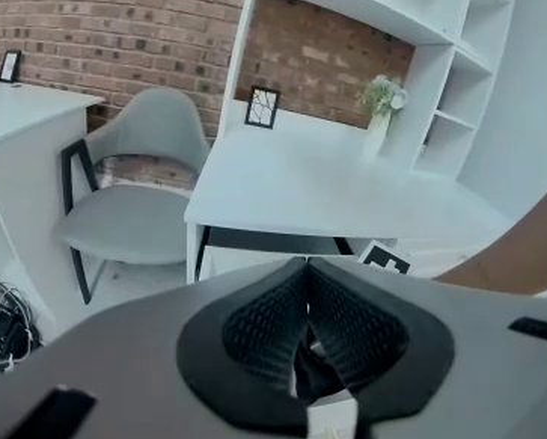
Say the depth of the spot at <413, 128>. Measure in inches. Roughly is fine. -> 28 inches.
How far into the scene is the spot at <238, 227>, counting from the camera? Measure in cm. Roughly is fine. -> 37 centimeters.
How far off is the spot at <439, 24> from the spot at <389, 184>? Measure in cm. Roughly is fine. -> 65 centimeters.
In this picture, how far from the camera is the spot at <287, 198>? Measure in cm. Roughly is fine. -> 44 centimeters.
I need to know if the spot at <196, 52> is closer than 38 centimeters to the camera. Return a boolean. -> False
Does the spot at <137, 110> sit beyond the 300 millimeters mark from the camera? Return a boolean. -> True
